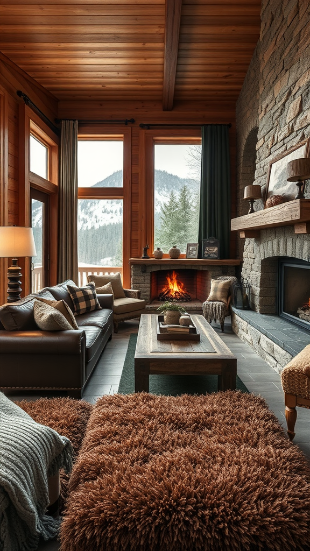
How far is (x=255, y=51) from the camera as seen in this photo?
4.89 meters

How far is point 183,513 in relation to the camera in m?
1.25

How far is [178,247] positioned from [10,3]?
13.6 feet

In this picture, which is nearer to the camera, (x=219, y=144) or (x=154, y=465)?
(x=154, y=465)

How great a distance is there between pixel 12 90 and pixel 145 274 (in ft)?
10.9

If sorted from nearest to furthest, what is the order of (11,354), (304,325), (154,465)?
(154,465) → (11,354) → (304,325)

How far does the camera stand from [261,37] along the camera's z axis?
435 cm

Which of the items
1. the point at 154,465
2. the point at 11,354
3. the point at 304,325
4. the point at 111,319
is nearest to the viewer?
the point at 154,465

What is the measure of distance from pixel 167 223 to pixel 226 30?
2999 millimetres

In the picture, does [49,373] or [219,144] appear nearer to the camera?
[49,373]

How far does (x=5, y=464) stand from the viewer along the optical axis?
118 cm

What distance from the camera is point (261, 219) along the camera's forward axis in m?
3.61

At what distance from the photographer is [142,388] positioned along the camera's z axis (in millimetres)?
2502

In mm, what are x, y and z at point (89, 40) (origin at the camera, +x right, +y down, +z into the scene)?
(-895, -3195, 4645)

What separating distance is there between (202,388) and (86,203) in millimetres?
4502

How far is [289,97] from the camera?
3.40 meters

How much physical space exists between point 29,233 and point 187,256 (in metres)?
3.30

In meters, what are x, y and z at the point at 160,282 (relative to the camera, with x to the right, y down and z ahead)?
(0.10, 0.14, 6.46)

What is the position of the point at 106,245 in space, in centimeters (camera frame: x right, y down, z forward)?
(-90, -56, 642)

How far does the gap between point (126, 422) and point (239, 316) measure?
116 inches

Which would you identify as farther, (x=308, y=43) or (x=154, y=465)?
(x=308, y=43)

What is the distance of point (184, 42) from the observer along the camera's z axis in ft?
15.6

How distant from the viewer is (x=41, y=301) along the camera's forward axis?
295 cm
